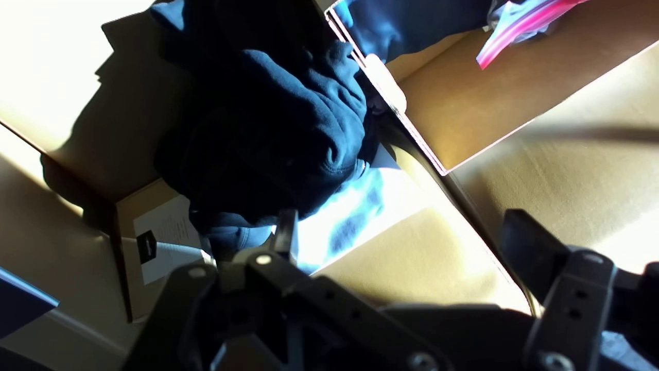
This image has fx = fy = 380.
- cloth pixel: (x=267, y=123)
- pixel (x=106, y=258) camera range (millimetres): 680
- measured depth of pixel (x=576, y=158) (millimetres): 535
